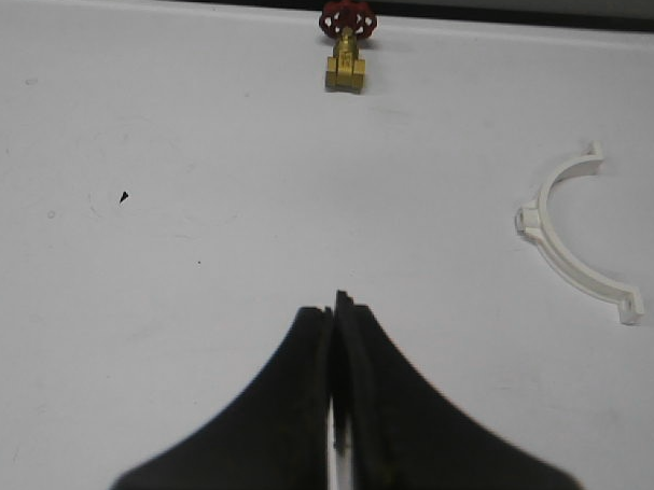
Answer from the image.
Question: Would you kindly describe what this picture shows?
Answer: A dark gripper points over a pale, lightly marked surface, with a brass valve with a red handwheel at the far edge and a white curved plastic part on the right.

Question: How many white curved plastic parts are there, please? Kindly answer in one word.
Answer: One

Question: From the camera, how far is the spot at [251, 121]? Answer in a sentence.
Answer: The distance from the camera to the spot at [251, 121] is 45.1 centimeters.

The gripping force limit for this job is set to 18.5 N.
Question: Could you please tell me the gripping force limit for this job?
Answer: The gripping force limit is 18.5 N.

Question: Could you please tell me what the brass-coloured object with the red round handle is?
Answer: It is a valve.

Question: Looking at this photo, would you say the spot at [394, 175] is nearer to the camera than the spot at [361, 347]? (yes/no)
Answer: No

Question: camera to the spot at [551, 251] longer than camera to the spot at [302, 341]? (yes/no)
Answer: Yes

